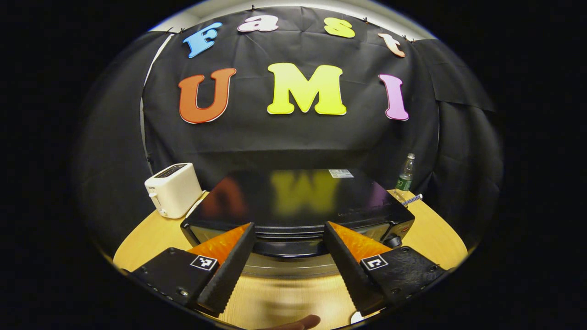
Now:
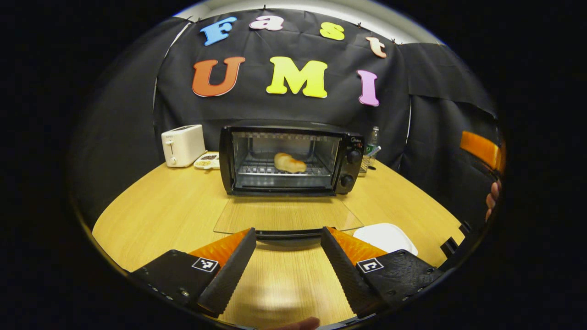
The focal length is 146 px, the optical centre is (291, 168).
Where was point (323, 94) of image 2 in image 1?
[342, 110]
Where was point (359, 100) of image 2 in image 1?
[386, 115]
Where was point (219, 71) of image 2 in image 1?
[207, 89]
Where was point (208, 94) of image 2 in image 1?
[199, 120]
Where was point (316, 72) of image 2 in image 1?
[329, 80]
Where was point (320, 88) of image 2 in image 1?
[337, 101]
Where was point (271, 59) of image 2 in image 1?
[270, 68]
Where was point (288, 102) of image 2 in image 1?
[297, 124]
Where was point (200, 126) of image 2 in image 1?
[191, 166]
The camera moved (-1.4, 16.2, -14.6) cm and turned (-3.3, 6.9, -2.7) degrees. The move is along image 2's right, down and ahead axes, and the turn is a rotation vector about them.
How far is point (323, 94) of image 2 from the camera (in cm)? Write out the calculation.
Match in image 1: (342, 110)
Lens distortion: too large to triangulate
Depth ≈ 72.5 cm
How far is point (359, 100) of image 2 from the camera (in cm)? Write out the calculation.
Match in image 1: (386, 115)
Lens distortion: too large to triangulate
Depth ≈ 73.8 cm
